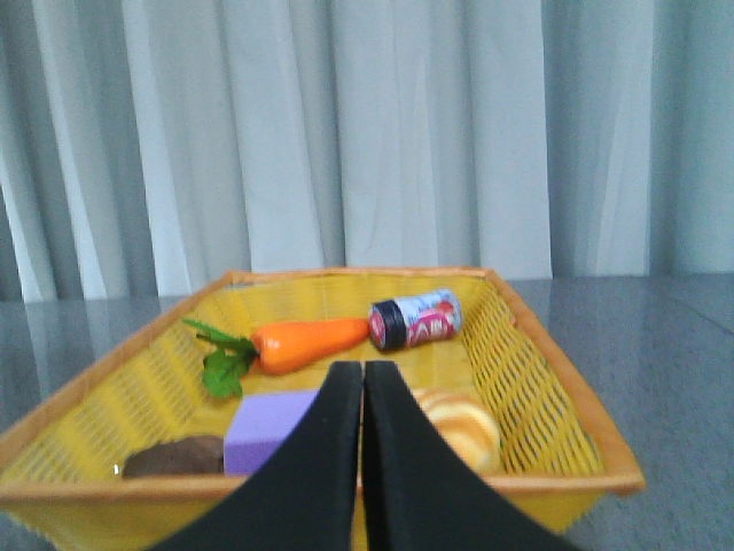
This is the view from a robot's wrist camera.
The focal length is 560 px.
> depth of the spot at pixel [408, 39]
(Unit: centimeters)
About 66.1 cm.
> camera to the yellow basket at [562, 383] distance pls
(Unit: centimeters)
About 30.6 cm.
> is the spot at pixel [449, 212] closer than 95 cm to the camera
Yes.
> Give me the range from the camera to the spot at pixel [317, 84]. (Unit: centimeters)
About 69.4 cm.
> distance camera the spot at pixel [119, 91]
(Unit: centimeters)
About 71.4 cm.
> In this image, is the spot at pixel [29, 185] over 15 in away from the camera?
Yes.
